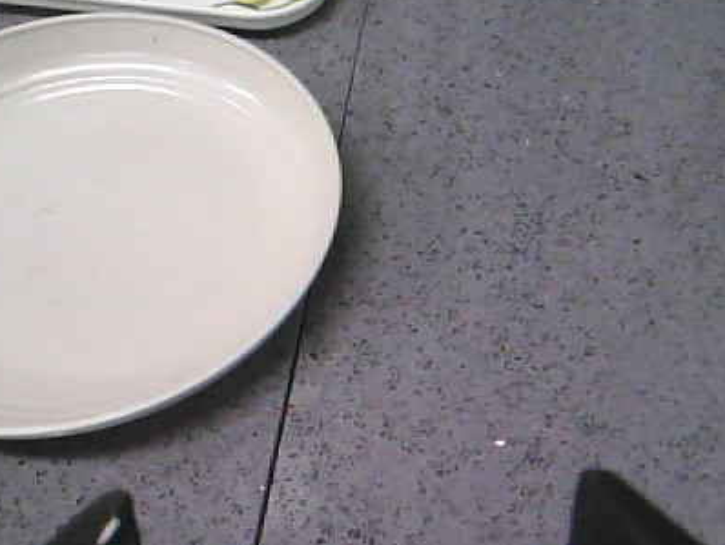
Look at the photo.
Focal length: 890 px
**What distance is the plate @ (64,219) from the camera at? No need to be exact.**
around 352 millimetres

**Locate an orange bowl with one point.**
I'd need a view that shows the orange bowl, and this one doesn't.

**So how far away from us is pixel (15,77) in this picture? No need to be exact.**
around 388 millimetres

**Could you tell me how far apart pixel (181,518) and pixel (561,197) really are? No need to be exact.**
around 189 millimetres

